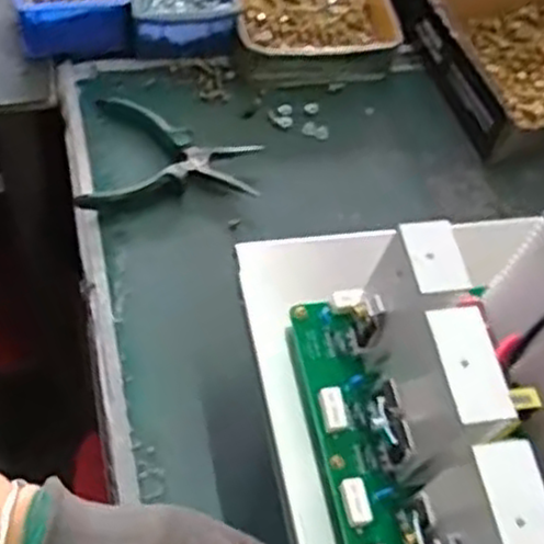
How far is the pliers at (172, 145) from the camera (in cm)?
64.7
